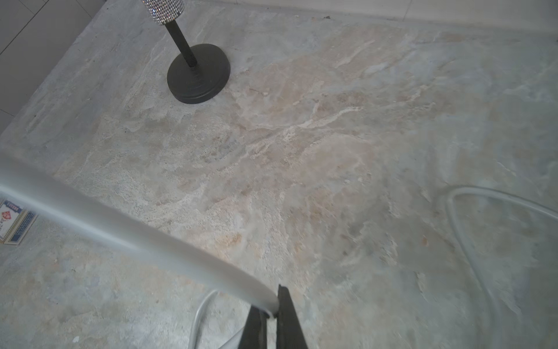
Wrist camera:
Question: Next, the distance between point (137,191) and point (335,35). (Unit: centimeters) Digits only.
Answer: 40.5

Question: depth check: point (137,191) beyond point (117,92)? Answer yes or no.
Answer: no

Question: how far point (43,133) from point (117,92)
(Unit: centimeters) Digits only.
Answer: 16.7

Question: From this vantage point, how far off is point (43,133) (centimeters)? Digits only.
Answer: 38.8

